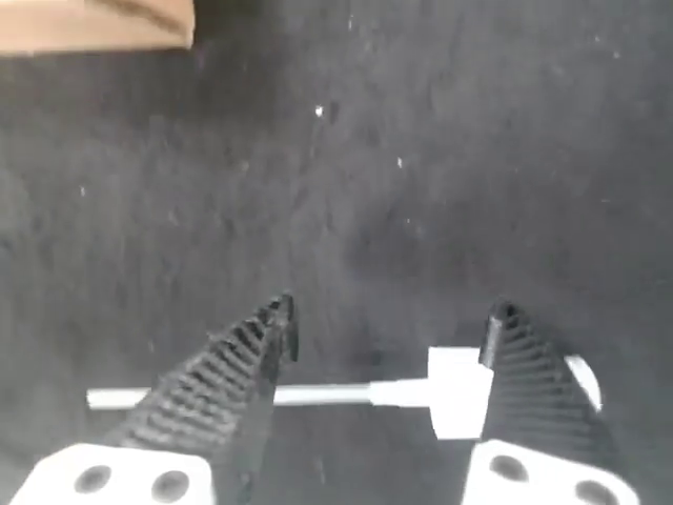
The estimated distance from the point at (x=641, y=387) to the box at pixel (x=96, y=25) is 17.6 centimeters.
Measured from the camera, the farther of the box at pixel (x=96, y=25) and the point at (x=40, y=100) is the point at (x=40, y=100).
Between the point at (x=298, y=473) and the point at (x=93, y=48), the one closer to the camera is the point at (x=93, y=48).
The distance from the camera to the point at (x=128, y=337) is 16.6 centimeters.
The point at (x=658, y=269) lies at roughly 12.8 centimeters from the camera.
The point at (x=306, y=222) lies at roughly 14.4 centimeters from the camera.
